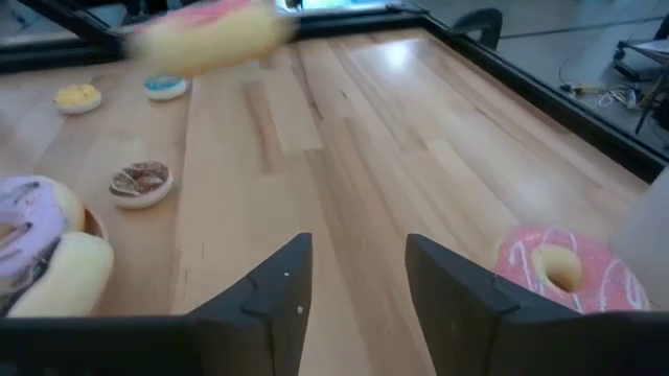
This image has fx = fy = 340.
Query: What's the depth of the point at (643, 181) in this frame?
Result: Around 0.293 meters
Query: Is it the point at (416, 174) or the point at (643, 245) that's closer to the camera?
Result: The point at (643, 245)
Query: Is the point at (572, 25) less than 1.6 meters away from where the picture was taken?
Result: No
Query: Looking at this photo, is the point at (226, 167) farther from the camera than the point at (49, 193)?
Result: Yes
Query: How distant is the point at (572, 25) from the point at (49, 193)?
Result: Around 3.815 meters
